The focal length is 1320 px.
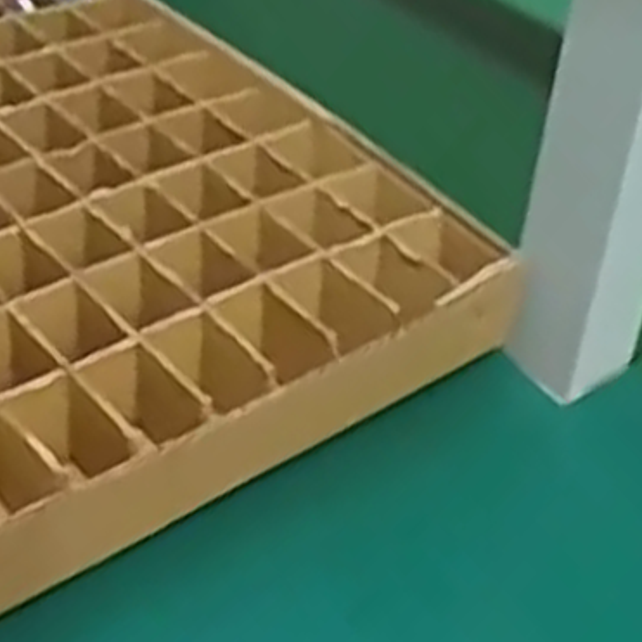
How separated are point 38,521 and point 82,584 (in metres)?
0.048

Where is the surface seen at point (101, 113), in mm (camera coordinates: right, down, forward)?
(-94, -89, 563)

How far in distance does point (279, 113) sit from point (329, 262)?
0.341 ft

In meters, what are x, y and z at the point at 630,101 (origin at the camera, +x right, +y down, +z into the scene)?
(0.101, -0.072, 0.427)

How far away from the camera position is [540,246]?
18.74 inches

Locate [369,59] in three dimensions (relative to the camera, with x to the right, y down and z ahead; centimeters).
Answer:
(8.2, -44.0, 220.3)

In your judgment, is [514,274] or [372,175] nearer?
[514,274]

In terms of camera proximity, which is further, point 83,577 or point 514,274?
point 514,274

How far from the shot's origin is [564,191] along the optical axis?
18.08 inches

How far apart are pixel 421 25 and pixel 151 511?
1.841 meters

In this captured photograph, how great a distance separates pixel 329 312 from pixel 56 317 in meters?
0.104

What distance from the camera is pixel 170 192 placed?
525 millimetres

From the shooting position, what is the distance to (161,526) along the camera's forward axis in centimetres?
43.7

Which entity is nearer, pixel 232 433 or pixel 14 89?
pixel 232 433

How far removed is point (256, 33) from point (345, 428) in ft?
5.298

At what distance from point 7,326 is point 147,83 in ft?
0.535

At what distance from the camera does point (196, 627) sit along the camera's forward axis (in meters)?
0.438

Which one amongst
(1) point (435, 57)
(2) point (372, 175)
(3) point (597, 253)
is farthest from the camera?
(1) point (435, 57)

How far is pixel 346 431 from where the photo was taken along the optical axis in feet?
1.585

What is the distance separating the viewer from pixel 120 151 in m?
0.537

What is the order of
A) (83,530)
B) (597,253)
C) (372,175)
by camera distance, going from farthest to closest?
(372,175), (597,253), (83,530)

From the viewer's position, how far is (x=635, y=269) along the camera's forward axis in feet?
1.583

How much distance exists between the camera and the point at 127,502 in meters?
0.412
